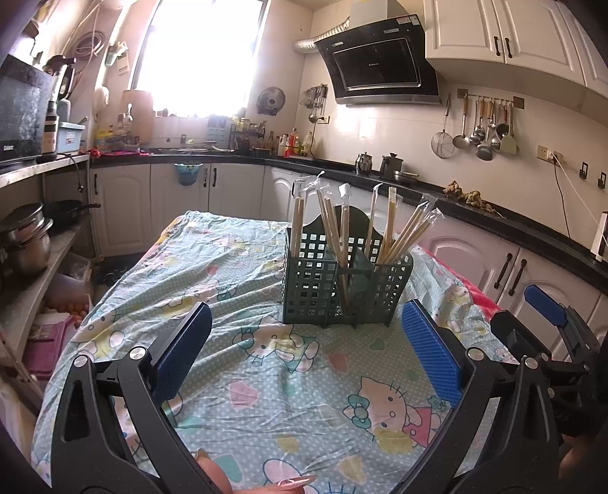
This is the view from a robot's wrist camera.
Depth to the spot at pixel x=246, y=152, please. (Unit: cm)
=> around 186.4 cm
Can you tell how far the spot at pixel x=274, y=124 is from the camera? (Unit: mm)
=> around 2058 mm
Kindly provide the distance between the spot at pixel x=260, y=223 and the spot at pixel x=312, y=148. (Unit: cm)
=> around 153.1 cm
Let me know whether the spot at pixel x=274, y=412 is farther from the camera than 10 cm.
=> yes
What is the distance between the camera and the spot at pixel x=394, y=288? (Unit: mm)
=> around 317 mm
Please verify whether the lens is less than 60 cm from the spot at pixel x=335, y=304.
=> yes
